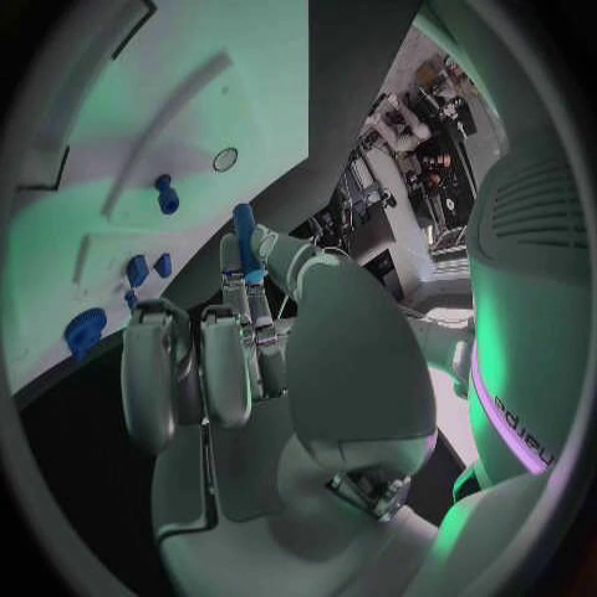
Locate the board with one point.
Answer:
[162, 88]

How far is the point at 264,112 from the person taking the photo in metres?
0.097

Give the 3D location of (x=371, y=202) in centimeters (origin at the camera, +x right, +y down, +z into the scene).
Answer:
(68.2, -69.0, 133.1)

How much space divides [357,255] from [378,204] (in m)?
0.438

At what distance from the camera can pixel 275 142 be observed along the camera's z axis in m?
0.139

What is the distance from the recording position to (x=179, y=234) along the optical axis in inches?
6.03

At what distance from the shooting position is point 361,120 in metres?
0.180

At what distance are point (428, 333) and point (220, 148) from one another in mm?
494

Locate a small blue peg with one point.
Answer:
(244, 235)

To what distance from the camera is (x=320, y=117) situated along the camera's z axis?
0.139m

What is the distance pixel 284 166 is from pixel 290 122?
65 mm

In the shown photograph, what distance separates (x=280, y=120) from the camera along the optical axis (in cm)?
11.4

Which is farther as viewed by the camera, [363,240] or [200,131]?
[363,240]

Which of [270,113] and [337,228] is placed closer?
[270,113]

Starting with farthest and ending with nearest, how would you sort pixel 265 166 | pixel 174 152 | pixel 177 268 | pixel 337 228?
pixel 337 228 → pixel 177 268 → pixel 265 166 → pixel 174 152

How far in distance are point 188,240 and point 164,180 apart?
0.109 m

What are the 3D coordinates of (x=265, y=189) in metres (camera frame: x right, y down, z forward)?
(-0.042, -0.121, 0.214)

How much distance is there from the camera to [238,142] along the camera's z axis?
0.108m

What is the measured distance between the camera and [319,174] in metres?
0.289
